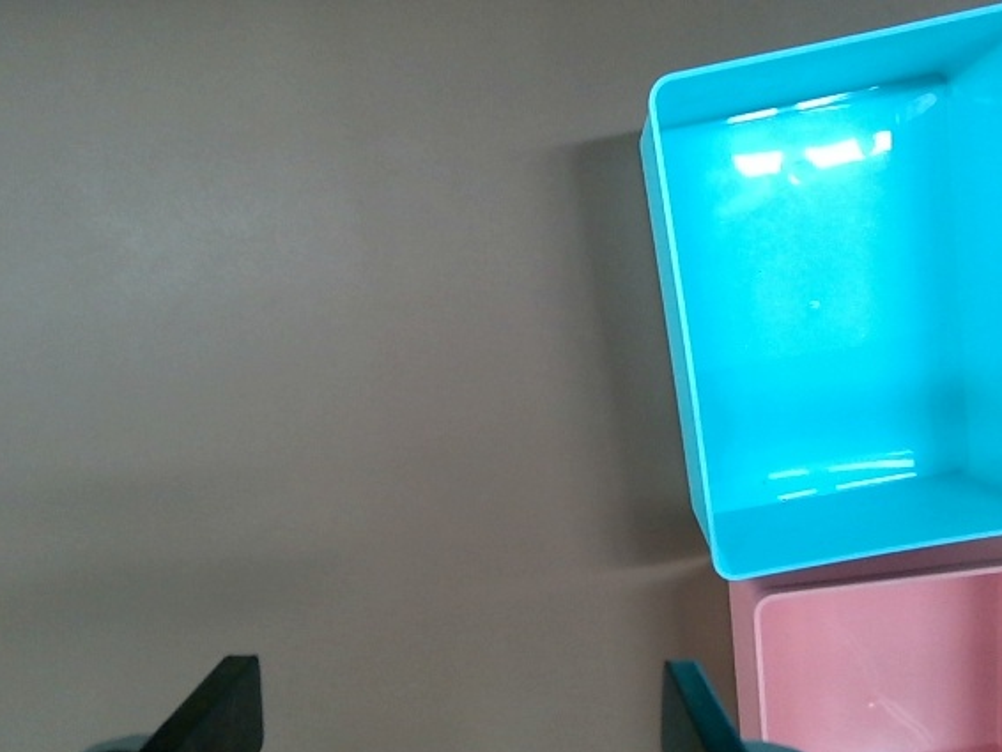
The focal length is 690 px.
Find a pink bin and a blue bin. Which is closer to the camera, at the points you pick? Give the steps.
Pink bin: pixel (919, 667), depth ≈ 57.3 cm
Blue bin: pixel (859, 193), depth ≈ 49.9 cm
Compare the depths: 49.9 < 57.3
Closer: blue bin
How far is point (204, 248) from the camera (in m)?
0.514
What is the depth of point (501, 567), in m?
0.560
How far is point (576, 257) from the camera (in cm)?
51.1
